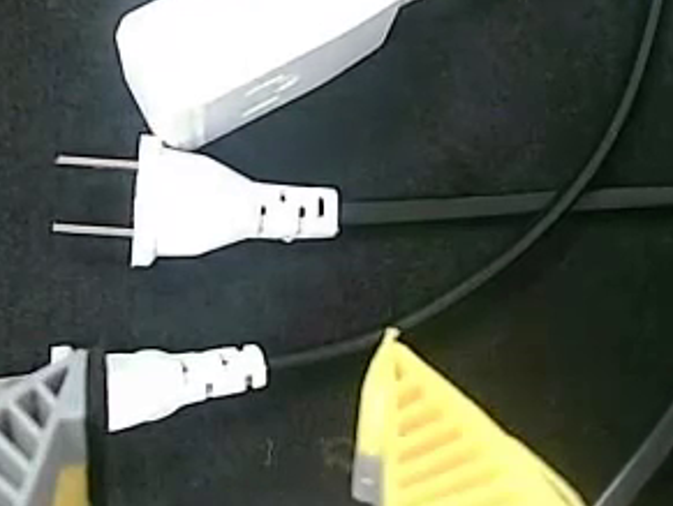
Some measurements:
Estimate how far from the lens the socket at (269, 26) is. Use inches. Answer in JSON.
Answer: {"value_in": 7.1}
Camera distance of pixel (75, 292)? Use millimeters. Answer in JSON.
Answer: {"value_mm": 194}
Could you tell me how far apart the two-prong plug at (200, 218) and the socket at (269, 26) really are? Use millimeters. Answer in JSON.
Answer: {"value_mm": 36}
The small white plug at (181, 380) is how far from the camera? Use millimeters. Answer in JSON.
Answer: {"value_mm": 182}
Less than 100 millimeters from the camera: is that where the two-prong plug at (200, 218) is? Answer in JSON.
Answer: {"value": false}
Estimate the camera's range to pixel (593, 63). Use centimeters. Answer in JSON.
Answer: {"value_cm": 21.4}
